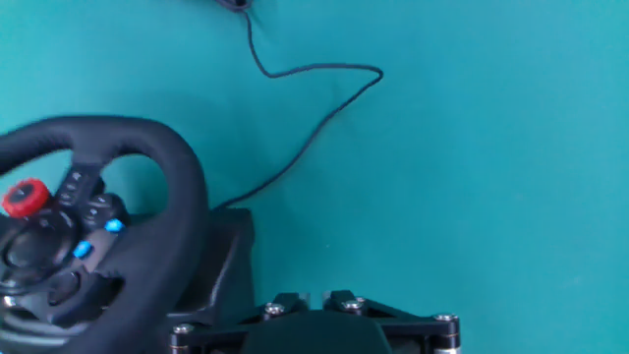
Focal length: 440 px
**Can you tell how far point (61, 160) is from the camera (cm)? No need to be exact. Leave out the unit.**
52

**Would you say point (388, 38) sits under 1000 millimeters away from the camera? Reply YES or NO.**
YES.

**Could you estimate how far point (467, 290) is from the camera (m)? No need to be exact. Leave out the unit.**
0.46

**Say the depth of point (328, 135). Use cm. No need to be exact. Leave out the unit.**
47

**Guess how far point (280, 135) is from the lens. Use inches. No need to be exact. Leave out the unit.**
19

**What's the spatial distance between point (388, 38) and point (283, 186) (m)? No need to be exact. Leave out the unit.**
0.19

